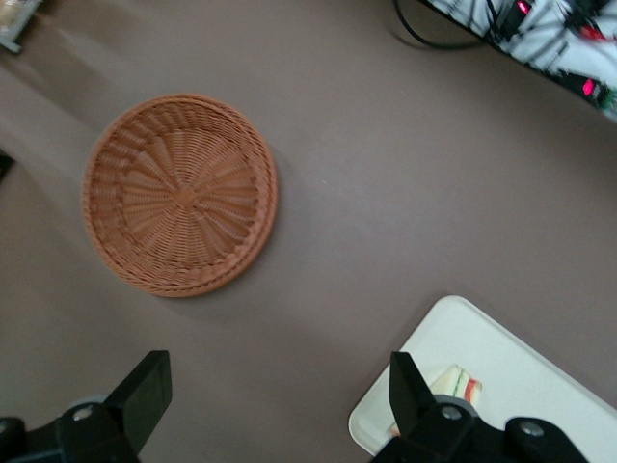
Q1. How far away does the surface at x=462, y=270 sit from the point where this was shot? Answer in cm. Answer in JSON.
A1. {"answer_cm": 55.3}

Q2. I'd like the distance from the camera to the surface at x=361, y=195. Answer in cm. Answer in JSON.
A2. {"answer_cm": 56.8}

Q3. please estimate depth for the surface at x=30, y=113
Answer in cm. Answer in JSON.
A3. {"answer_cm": 61.5}

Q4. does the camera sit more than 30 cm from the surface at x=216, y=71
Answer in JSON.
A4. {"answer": true}

